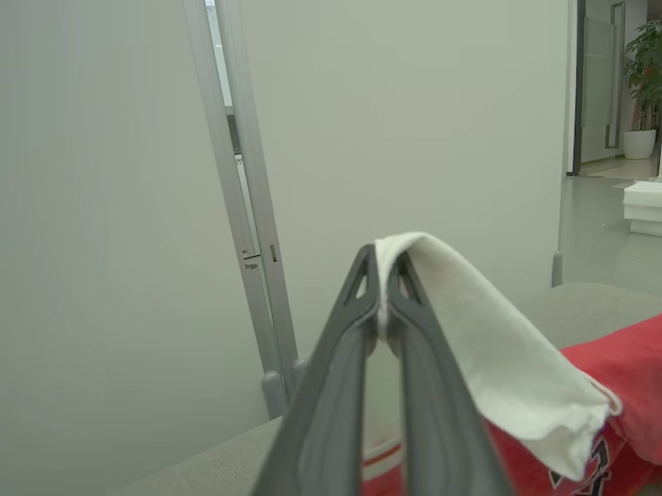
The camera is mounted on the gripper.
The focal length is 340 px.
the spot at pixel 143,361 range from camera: 24.3in
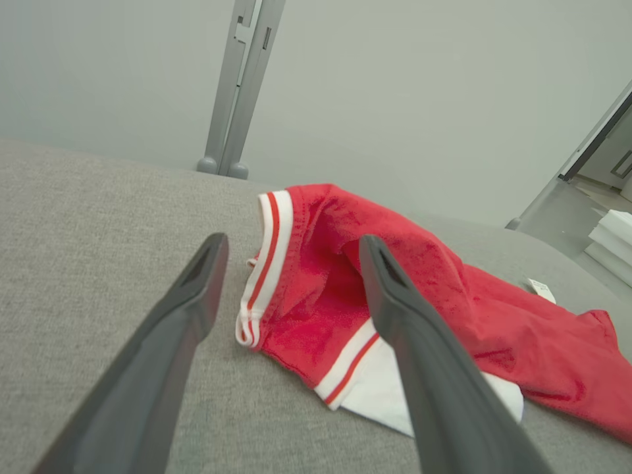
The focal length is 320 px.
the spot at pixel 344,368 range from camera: 7.5in
